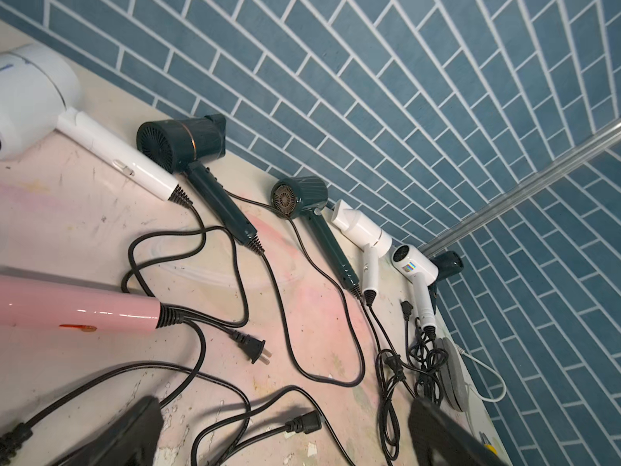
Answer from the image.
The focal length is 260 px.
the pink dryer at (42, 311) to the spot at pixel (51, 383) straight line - 53 mm
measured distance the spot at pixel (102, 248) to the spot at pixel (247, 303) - 172 mm
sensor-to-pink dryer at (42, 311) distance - 169 mm
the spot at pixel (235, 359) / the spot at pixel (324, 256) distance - 283 mm
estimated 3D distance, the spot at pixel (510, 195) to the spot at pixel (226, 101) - 780 mm
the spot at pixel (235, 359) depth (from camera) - 283 mm
